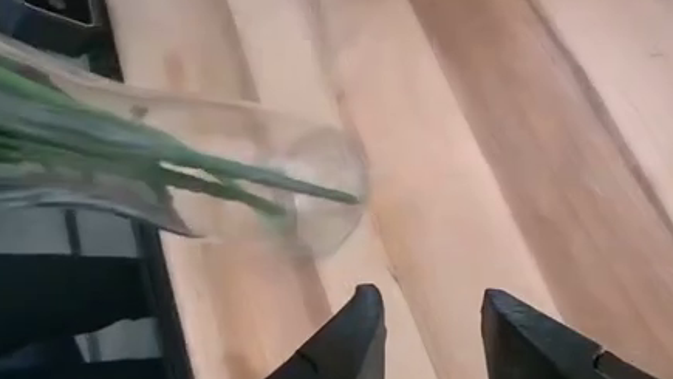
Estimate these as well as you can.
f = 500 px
How far is the vase at [20, 132] beyond where the jaws currently end, along the gripper axis (inches)? Answer in JSON. -> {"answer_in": 0.8}
how far is the vase at [20, 132] off the gripper centerline, left or right (inches)? Answer in JSON. Count right as positive. -> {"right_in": -3.9}
